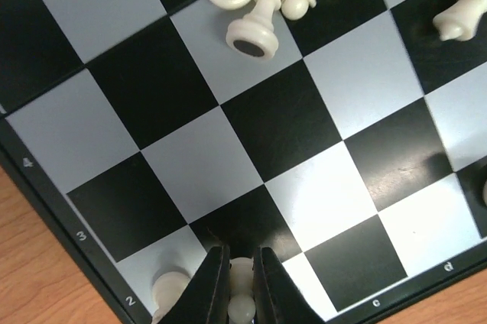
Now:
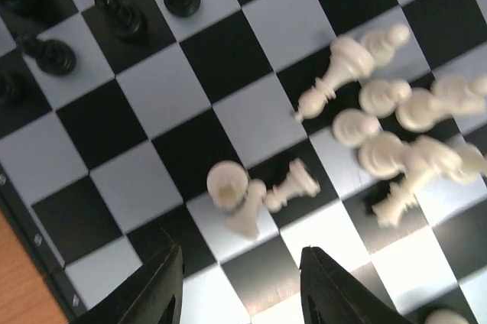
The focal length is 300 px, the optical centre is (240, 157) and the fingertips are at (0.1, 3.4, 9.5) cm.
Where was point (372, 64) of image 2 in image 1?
out of view
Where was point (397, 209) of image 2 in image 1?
[477, 10]
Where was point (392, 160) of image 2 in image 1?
out of view
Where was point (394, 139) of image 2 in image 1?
out of view
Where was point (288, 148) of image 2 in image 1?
out of view
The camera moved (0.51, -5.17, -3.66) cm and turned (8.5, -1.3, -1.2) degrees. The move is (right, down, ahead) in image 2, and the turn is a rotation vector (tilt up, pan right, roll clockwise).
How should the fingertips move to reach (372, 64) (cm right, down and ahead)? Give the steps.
Same point in image 1: out of view, so can't triangulate
Depth by eye ≈ 11.7 cm
Right of the camera = (x - centre x) × depth / focal length = (372 - 240) × 11.7 / 300 = 5.1 cm
Down from the camera = (y - centre y) × depth / focal length = (64 - 157) × 11.7 / 300 = -3.6 cm
Offset = (right, down, depth) - fingertips = (5.1, -3.6, 11.7) - (0.1, 3.4, 9.5) = (5.0, -7.0, 2.2) cm
Between the fingers? no
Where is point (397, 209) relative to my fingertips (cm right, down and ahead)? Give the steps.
Same point in image 1: (477, 10)
Lens distortion: small
Without the rotation = (477, 10) rotated by (-8.5, 1.3, 1.2) degrees = (477, 64)
Disparity in y = 64 - 209 = -145 px
Pixels from centre = 64 - 157 = -93 px
Depth = (focal length × move down - pixels from centre × move ahead) / disparity = (300 × (-5.17) - (-93) × (-3.66)) / (-145) = (-1551 - 340.38) / (-145) = -1891.38 / (-145) = 13.0 cm
Right of the camera = (x - centre x) × depth / focal length = (397 - 240) × 13.0 / 300 = 6.8 cm
Down from the camera = (y - centre y) × depth / focal length = (209 - 157) × 13.0 / 300 = 2.3 cm
Offset = (right, down, depth) - fingertips = (6.8, 2.3, 13.0) - (0.1, 3.4, 9.5) = (6.7, -1.1, 3.5) cm
Between the fingers? no
